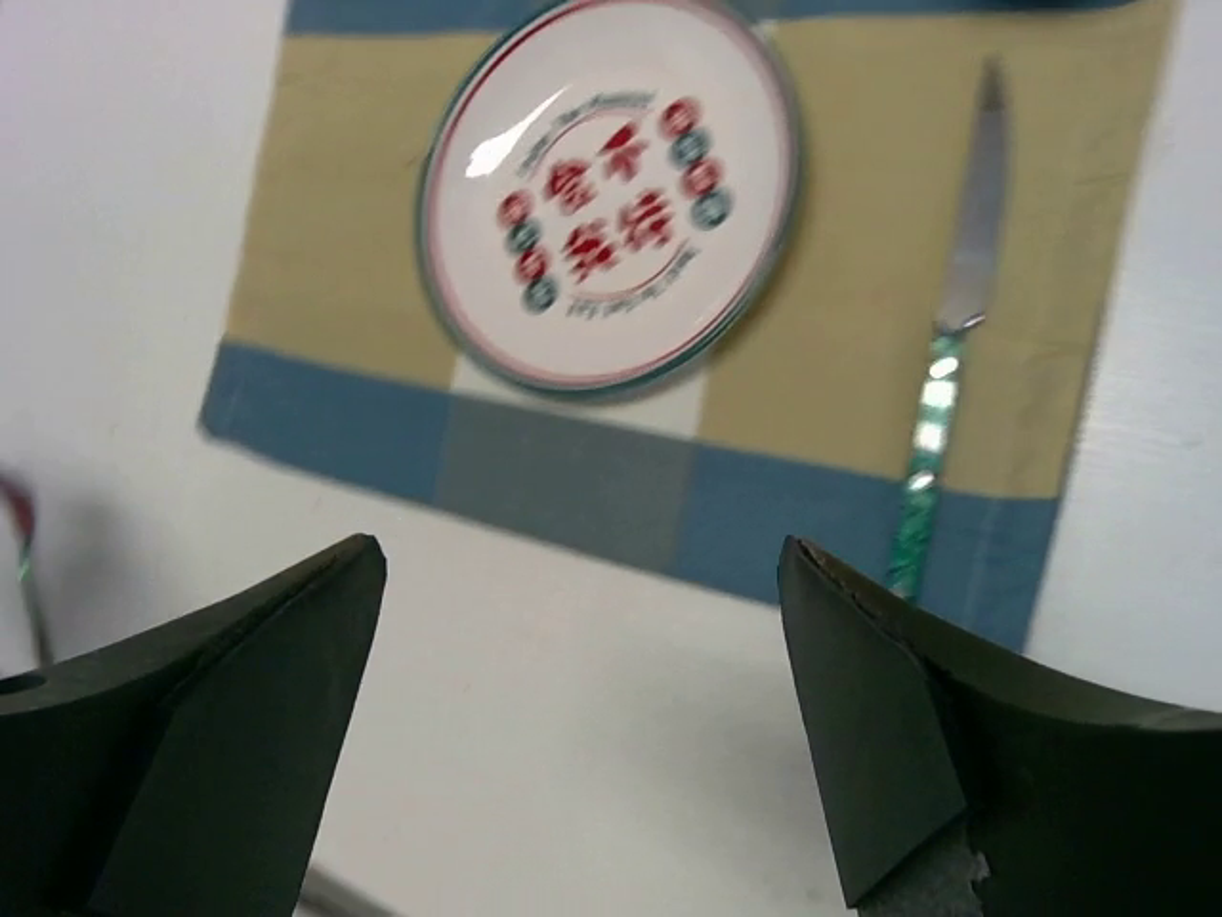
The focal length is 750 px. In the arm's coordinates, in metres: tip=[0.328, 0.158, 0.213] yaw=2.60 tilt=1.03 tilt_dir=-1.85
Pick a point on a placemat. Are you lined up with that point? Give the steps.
Placemat: pixel (778, 438)
Spot straight below the gripper: (777, 545)
Offset right in the picture ≈ 0.002 m
Offset up in the picture ≈ 0.047 m
Picture right, in the arm's axes = (cos(yaw), sin(yaw)) = (cos(2.60), sin(2.60)) = (-0.857, 0.516)
Picture up, in the arm's axes = (-sin(yaw), cos(yaw)) = (-0.516, -0.857)
Move = offset right × picture right + offset up × picture up = 0.002 × (-0.857, 0.516) + 0.047 × (-0.516, -0.857) = (-0.026, -0.039) m
Goal = tip + move = (0.328, 0.158) + (-0.026, -0.039) = (0.302, 0.119) m
Length of the move = √((-0.026)² + (-0.039)²) = 0.047 m
Lined up (within 0.02 m)? 0.047 ≥ 0.02, so no
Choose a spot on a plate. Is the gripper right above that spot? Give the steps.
Plate: pixel (608, 182)
Spot straight below the gripper: (777, 545)
Offset right in the picture ≈ -0.078 m
Offset up in the picture ≈ 0.178 m
Picture right, in the arm's axes = (cos(yaw), sin(yaw)) = (cos(2.60), sin(2.60)) = (-0.857, 0.516)
Picture up, in the arm's axes = (-sin(yaw), cos(yaw)) = (-0.516, -0.857)
Move = offset right × picture right + offset up × picture up = -0.078 × (-0.857, 0.516) + 0.178 × (-0.516, -0.857) = (-0.025, -0.193) m
Goal = tip + move = (0.328, 0.158) + (-0.025, -0.193) = (0.303, -0.035) m
Length of the move = √((-0.025)² + (-0.193)²) = 0.195 m
Lined up (within 0.02 m)? 0.195 ≥ 0.02, so no
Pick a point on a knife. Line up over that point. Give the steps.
Knife: pixel (974, 262)
Spot straight below the gripper: (777, 545)
Offset right in the picture ≈ 0.084 m
Offset up in the picture ≈ 0.115 m
Picture right, in the arm's axes = (cos(yaw), sin(yaw)) = (cos(2.60), sin(2.60)) = (-0.857, 0.516)
Picture up, in the arm's axes = (-sin(yaw), cos(yaw)) = (-0.516, -0.857)
Move = offset right × picture right + offset up × picture up = 0.084 × (-0.857, 0.516) + 0.115 × (-0.516, -0.857) = (-0.131, -0.055) m
Goal = tip + move = (0.328, 0.158) + (-0.131, -0.055) = (0.197, 0.103) m
Length of the move = √((-0.131)² + (-0.055)²) = 0.142 m
Lined up before moving (within 0.02 m)? 0.142 ≥ 0.02, so no
